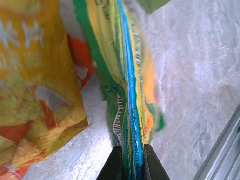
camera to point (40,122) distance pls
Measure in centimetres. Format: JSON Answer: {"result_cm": 12.7}
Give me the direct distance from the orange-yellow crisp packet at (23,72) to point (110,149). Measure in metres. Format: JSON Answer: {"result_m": 0.116}
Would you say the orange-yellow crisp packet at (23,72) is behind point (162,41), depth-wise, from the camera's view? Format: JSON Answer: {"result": false}
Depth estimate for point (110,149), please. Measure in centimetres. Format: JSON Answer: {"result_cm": 19.1}
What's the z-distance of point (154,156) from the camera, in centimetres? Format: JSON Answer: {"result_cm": 7.8}
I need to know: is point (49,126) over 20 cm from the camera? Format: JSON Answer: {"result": false}
